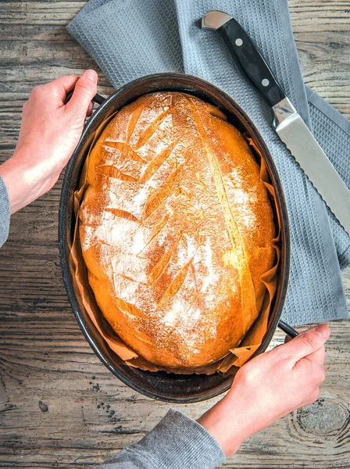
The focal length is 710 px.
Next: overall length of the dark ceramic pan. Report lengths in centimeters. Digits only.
31.8
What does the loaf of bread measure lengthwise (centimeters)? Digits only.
26.3
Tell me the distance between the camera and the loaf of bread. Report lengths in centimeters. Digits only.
67.5
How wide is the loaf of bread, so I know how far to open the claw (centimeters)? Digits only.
18.6
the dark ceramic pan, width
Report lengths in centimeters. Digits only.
22.4
